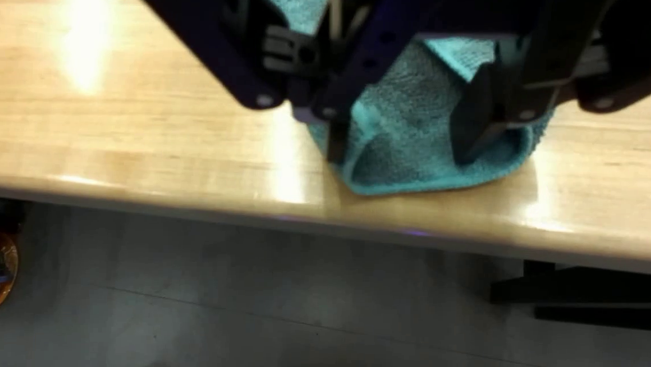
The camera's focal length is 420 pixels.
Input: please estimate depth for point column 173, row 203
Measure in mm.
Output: 186 mm
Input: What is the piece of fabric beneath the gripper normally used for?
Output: A cloth like this is normally used for wiping or drying things.
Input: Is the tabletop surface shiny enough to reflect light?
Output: Yes, it shows bright reflections.
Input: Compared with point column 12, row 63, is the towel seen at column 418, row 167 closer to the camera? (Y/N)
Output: Y
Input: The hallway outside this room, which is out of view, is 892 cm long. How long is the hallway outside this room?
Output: The hallway is 892 cm long.
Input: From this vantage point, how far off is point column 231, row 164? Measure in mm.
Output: 186 mm
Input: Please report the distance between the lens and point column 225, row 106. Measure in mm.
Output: 195 mm
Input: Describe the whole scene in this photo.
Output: Dark robotic gripper parts reach in from the top of the view over a teal cloth lying on a glossy, light wood tabletop. Below the table's edge is a grey floor, with a dark object at the lower right and part of an orange-brown object at the far left. The image is somewhat blurry.
